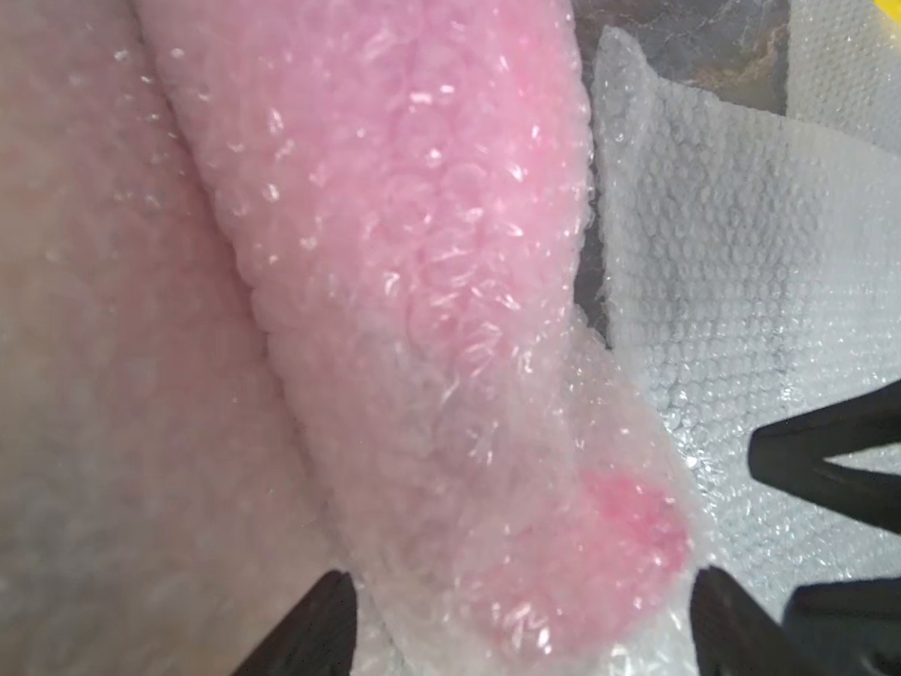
| the bubble wrap tube near (787,269) forward offset from the fingertips along the gripper's axis | 0.20 metres |
| required lateral move for the bubble wrap tube near (787,269) | Right |
